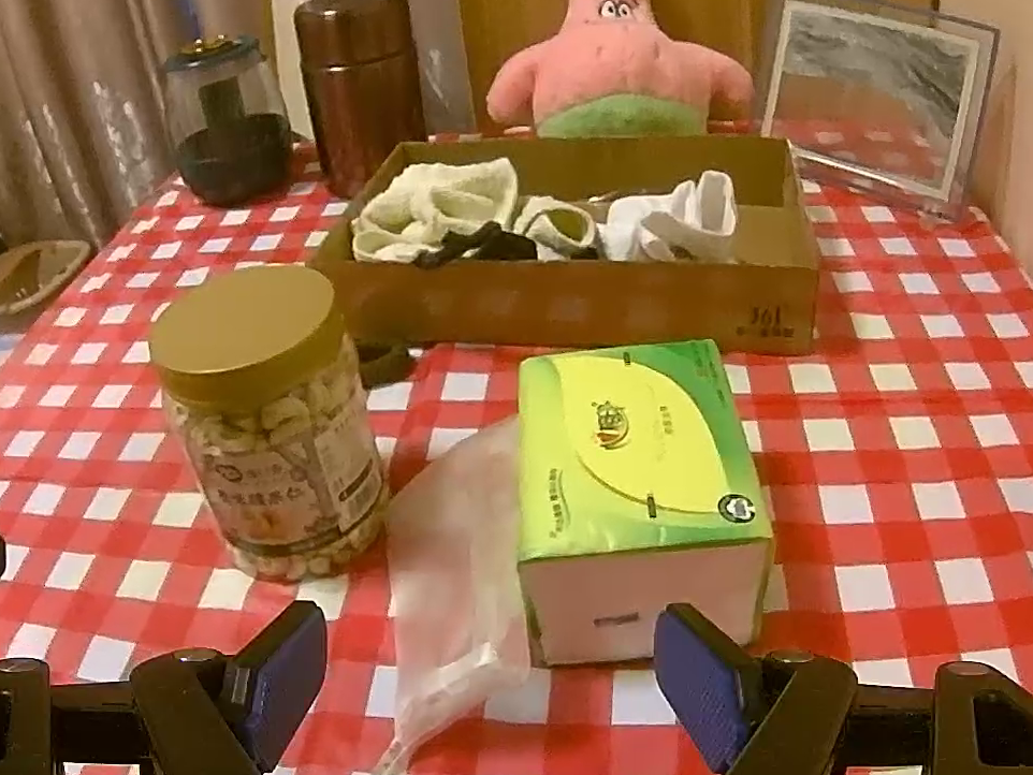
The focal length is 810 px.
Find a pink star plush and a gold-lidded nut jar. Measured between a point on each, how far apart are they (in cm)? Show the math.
Pink star plush: at (617, 47), depth ≈ 63.8 cm
Gold-lidded nut jar: at (268, 423), depth ≈ 35.0 cm
Difference in the image plane ≈ 38.8 cm
Depth difference = 63.8 - 35.0 = 28.8 cm
Total distance = √(difference in the image plane² + depth difference²) = √(38.8² + 28.8²) = 48.3 cm
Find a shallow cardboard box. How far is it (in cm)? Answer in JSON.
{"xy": [580, 312], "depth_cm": 50.7}
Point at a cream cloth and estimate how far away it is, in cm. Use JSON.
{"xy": [434, 205], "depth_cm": 53.2}
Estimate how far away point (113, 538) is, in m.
0.446
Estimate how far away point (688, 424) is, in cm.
33.5
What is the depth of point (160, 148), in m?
1.846
